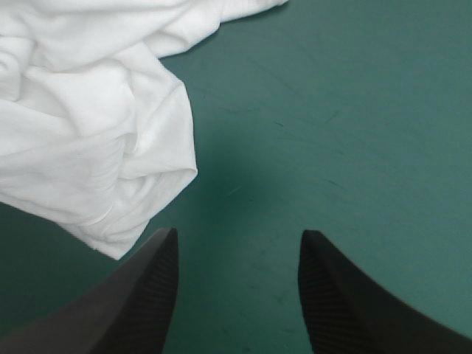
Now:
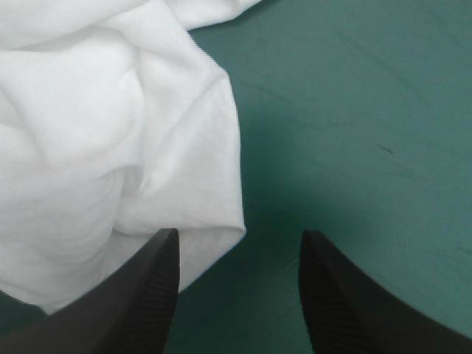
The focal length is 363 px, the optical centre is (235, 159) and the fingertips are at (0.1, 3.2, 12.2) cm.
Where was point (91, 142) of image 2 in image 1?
[103, 124]
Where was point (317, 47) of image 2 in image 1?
[236, 66]
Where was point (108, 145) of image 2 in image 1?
[116, 123]
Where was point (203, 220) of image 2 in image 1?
[172, 165]
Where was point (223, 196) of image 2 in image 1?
[184, 153]
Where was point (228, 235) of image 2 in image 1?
[188, 174]
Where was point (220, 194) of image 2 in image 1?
[182, 152]
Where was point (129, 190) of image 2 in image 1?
[127, 152]
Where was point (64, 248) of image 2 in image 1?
[92, 181]
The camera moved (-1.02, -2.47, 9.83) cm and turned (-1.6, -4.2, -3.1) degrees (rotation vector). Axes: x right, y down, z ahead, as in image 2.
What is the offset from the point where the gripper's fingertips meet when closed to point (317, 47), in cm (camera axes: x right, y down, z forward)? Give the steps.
In image 1: (236, 66)
Lens distortion: small
Without the rotation = (236, 66) rotated by (1.6, 4.2, 3.1) degrees = (268, 56)
Shift in x = 268 - 317 = -49 px
Pixels from centre = 268 - 235 = 33 px
Depth = (focal length * move right - pixels from centre * move ahead) / shift = (363 * (-1.02) - 33 * 9.83) / (-49) = (-370.26 - 324.39) / (-49) = -694.65 / (-49) = 14.2 cm
Right of the camera = (x - centre x) * depth / focal length = (317 - 235) * 14.2 / 363 = 3.2 cm
Down from the camera = (y - centre y) * depth / focal length = (47 - 159) * 14.2 / 363 = -4.4 cm
Offset = (right, down, depth) - fingertips = (3.2, -4.4, 14.2) - (0.1, 3.2, 12.2) = (3.1, -7.6, 2.0) cm
Is that point where the fingertips would close? no
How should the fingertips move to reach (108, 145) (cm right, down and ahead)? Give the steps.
In image 1: (116, 123)
Lens distortion: small
Without the rotation = (116, 123) rotated by (1.6, 4.2, 3.1) degrees = (147, 108)
Shift in x = 147 - 108 = 39 px
Pixels from centre = 147 - 235 = -88 px
Depth = (focal length * move right - pixels from centre * move ahead) / shift = (363 * (-1.02) - (-88) * 9.83) / 39 = (-370.26 - (-865.04)) / 39 = 494.78 / 39 = 12.7 cm
Right of the camera = (x - centre x) * depth / focal length = (108 - 235) * 12.7 / 363 = -4.4 cm
Down from the camera = (y - centre y) * depth / focal length = (145 - 159) * 12.7 / 363 = -0.5 cm
Offset = (right, down, depth) - fingertips = (-4.4, -0.5, 12.7) - (0.1, 3.2, 12.2) = (-4.5, -3.7, 0.5) cm
Is that point where the fingertips would close? no
